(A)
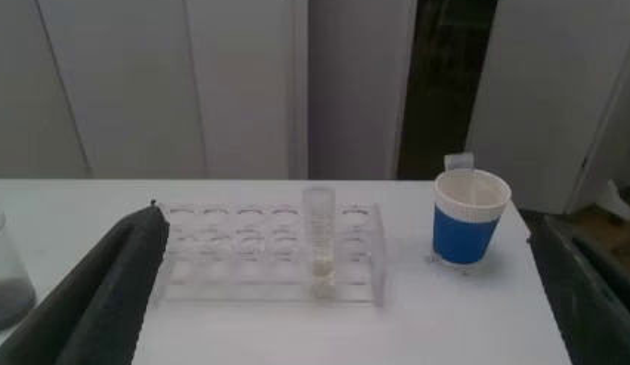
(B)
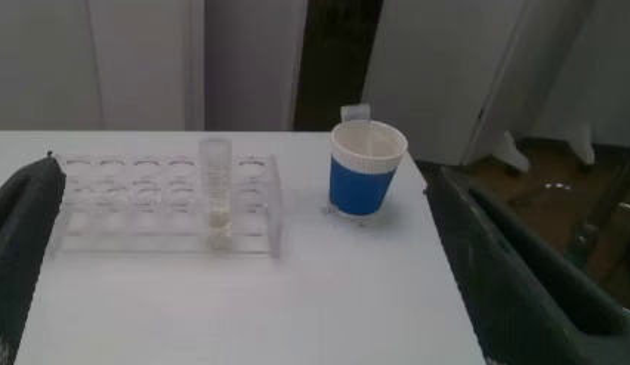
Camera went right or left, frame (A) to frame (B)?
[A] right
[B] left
[A] right
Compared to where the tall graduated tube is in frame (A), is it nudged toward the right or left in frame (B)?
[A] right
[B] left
[B] left
